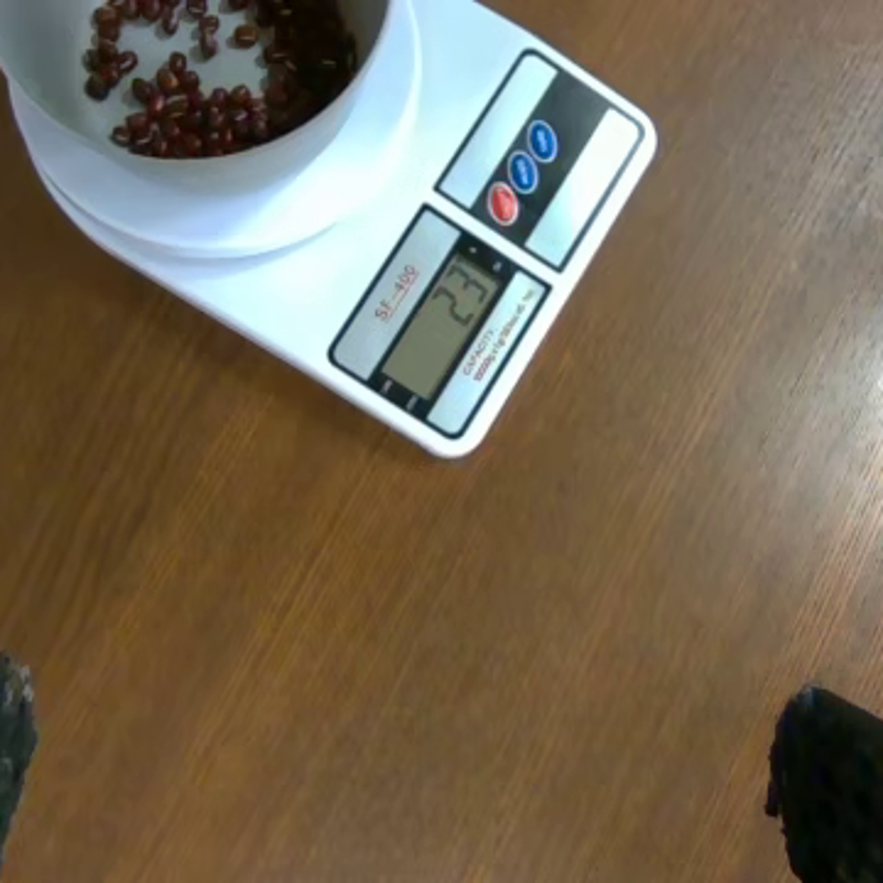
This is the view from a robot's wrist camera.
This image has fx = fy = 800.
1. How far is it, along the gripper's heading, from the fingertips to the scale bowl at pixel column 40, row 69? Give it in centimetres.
About 19.7 centimetres.
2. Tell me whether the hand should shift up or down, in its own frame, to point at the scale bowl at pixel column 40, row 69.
It's up in the gripper's frame.
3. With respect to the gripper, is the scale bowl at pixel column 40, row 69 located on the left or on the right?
The answer is left.
